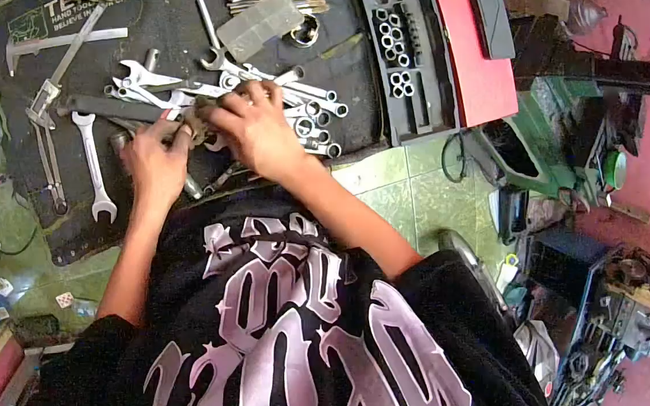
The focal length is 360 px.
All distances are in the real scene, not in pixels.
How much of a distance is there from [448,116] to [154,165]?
545 millimetres

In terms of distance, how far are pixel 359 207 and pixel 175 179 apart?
0.23m

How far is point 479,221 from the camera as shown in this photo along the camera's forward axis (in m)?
1.74

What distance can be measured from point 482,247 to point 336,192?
1620 mm

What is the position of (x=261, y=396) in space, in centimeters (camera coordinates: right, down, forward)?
(-3.5, 12.5, 20.2)

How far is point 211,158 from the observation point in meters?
0.55

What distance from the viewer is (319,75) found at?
0.57m

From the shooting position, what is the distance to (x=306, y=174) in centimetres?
45.5

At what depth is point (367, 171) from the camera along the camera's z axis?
1.49 metres

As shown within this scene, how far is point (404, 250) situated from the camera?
42.0 centimetres

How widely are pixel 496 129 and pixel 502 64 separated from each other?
3.106 ft

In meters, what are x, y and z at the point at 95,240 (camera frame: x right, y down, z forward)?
(-0.376, 0.064, 0.497)

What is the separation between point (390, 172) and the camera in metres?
1.50

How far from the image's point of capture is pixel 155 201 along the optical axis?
38.6 cm

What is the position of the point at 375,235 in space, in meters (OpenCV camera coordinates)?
(0.062, 0.039, 0.424)

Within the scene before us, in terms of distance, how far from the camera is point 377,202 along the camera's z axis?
154.1cm

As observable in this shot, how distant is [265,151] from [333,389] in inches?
11.89

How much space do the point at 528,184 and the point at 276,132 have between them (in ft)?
5.13
